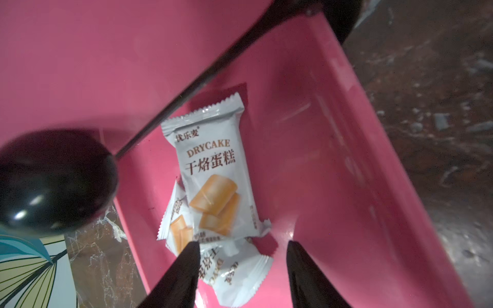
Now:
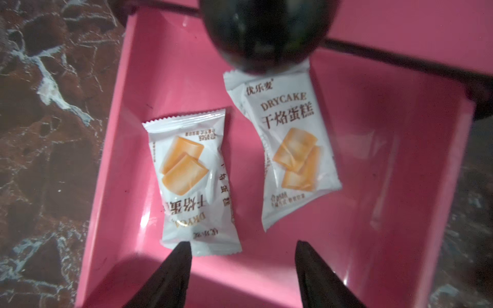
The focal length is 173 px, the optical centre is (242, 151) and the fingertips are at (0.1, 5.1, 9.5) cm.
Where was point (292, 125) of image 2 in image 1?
[213, 171]
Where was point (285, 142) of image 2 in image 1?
[204, 189]
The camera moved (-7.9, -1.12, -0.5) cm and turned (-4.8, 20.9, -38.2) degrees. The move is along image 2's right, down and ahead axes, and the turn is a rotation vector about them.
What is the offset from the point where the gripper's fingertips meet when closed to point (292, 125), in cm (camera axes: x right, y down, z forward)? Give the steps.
Match in image 1: (213, 171)
Lens distortion: small
Corrected for the turn = (213, 171) rotated by (4.8, -20.9, 38.2) degrees = (143, 111)
Disparity in x = 143 - 292 = -149 px
Pixels from centre = 143 - 242 = -99 px
Depth = (focal length * move right - pixels from centre * move ahead) / disparity = (173 * (-7.9) - (-99) * (-0.5)) / (-149) = (-1366.7 - 49.5) / (-149) = -1416.2 / (-149) = 9.5 cm
Right of the camera = (x - centre x) * depth / focal length = (292 - 242) * 9.5 / 173 = 2.7 cm
Down from the camera = (y - centre y) * depth / focal length = (125 - 151) * 9.5 / 173 = -1.4 cm
From the fingertips = (right, down, depth) - fingertips = (2.7, -1.4, 9.5) - (0.1, 5.1, 9.5) = (2.6, -6.5, 0.0) cm
Would the fingertips close on that exact spot? no
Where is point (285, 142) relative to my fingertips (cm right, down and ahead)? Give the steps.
Match in image 1: (204, 189)
Lens distortion: small
Corrected for the turn = (204, 189) rotated by (4.8, -20.9, 38.2) degrees = (120, 121)
Disparity in x = 120 - 285 = -165 px
Pixels from centre = 120 - 242 = -122 px
Depth = (focal length * move right - pixels from centre * move ahead) / disparity = (173 * (-7.9) - (-122) * (-0.5)) / (-165) = (-1366.7 - 61) / (-165) = -1427.7 / (-165) = 8.7 cm
Right of the camera = (x - centre x) * depth / focal length = (285 - 242) * 8.7 / 173 = 2.2 cm
Down from the camera = (y - centre y) * depth / focal length = (142 - 151) * 8.7 / 173 = -0.5 cm
From the fingertips = (right, down, depth) - fingertips = (2.2, -0.5, 8.7) - (0.1, 5.1, 9.5) = (2.1, -5.6, -0.8) cm
Would the fingertips close on that exact spot? no
